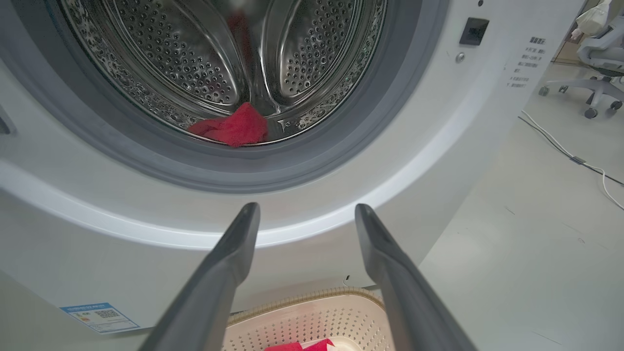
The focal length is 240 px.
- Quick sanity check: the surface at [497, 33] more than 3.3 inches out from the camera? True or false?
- True.
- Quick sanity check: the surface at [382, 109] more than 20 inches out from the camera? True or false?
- False.
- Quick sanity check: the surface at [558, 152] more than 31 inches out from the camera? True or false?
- True.
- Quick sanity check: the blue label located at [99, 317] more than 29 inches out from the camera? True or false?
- False.
